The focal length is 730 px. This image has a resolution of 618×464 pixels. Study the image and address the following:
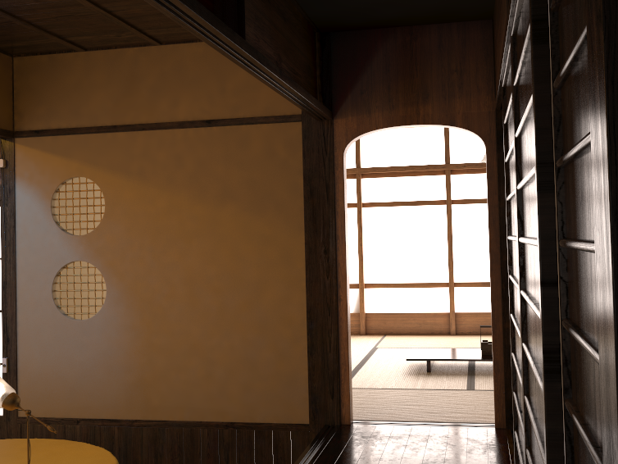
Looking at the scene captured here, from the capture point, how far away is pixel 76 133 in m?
5.20

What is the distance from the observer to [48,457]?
3.41m

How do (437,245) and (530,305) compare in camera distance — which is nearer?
(530,305)

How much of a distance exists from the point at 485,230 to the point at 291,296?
28.1ft

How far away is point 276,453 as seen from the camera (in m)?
4.87

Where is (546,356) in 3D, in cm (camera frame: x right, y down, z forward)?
(58, 30, 176)

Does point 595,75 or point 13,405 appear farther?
point 13,405

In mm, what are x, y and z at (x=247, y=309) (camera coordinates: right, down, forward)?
(-410, 520, 4925)

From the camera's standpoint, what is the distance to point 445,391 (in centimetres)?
566

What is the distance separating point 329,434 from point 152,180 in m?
2.09

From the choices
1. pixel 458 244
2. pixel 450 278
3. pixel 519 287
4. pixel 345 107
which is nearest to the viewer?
pixel 519 287

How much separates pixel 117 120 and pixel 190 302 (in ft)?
4.53

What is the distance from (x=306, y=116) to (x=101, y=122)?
1496mm

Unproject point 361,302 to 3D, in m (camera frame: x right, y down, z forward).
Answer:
(0.65, 0.87, 8.96)

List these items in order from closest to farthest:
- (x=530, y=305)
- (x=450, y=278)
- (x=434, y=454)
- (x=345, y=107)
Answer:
(x=530, y=305) < (x=434, y=454) < (x=345, y=107) < (x=450, y=278)

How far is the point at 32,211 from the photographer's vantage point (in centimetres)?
529

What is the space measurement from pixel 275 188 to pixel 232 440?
1715 millimetres

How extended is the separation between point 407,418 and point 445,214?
835 cm

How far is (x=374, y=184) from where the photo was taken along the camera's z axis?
1311 centimetres

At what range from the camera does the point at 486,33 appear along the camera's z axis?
4.57m

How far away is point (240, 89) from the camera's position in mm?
4936

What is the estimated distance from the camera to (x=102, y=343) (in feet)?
16.9
